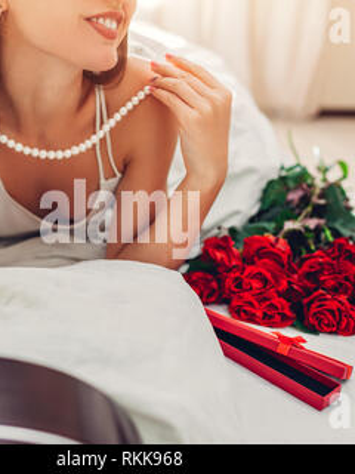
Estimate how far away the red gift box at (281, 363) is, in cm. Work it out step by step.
Edge pixels: (205, 311), (350, 376)
Physical size ~ 23.8 cm
Size in pixels = sqrt((350 - 205)**2 + (376 - 311)**2) = 159 px
Focal length ~ 560 px
Distance = focal length * physical size / size in pixels = 560 * 23.8 / 159 = 83.8 cm
